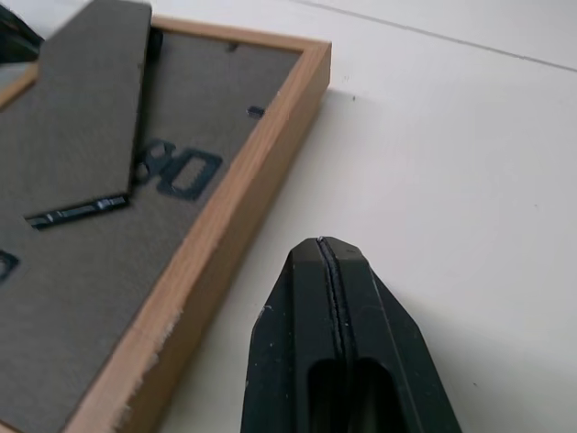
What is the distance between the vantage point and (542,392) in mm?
87

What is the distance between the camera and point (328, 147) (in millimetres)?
140

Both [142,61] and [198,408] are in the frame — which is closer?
[198,408]

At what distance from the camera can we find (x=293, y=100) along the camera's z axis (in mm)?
122

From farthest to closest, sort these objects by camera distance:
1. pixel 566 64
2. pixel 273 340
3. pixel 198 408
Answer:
pixel 566 64 > pixel 198 408 > pixel 273 340

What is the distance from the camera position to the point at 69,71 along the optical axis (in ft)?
0.438

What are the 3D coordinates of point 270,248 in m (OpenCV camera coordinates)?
(-0.006, 0.010, 0.115)

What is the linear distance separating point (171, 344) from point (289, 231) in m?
0.052

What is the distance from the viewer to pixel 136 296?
0.276 feet

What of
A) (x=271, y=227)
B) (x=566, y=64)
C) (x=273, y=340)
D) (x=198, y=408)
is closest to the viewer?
(x=273, y=340)

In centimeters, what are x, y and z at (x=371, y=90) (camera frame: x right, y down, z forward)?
(3.6, -5.5, 15.9)

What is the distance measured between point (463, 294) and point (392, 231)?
0.090 ft

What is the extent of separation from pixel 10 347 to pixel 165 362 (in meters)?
0.035

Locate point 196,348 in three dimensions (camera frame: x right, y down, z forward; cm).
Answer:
(-2.5, 3.5, 9.7)

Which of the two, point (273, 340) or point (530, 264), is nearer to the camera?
point (273, 340)

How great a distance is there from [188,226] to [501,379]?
0.287ft

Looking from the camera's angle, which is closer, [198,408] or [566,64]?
[198,408]

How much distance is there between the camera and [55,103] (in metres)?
0.125

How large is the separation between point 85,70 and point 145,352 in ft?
0.366

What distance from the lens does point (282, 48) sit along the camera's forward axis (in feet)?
0.462

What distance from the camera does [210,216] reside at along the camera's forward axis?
0.313ft

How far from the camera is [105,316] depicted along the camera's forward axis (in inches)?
3.21

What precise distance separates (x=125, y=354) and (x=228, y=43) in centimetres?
12.4
